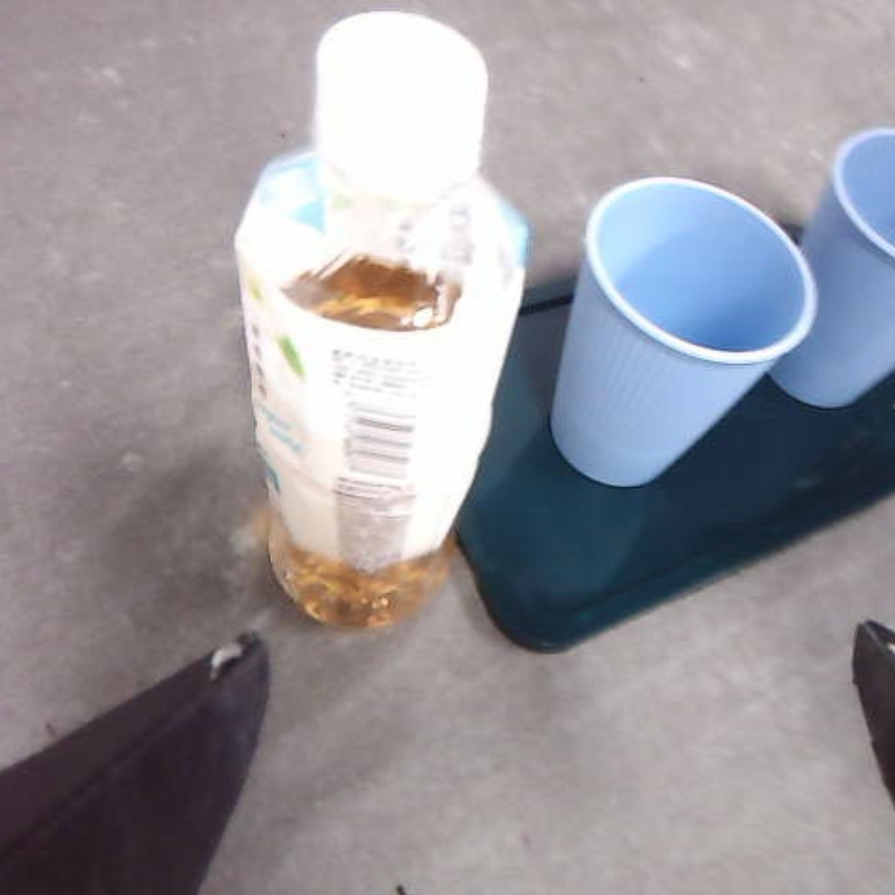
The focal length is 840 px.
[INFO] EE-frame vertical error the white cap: up by 8 cm
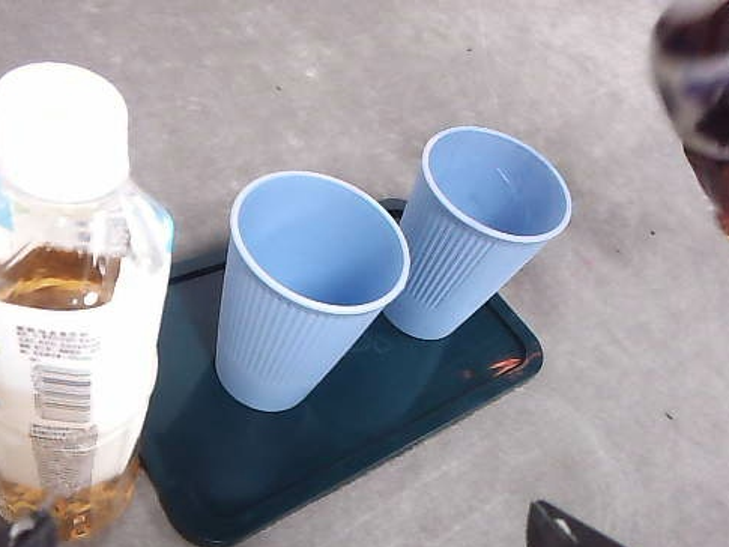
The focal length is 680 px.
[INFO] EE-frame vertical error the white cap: up by 7 cm
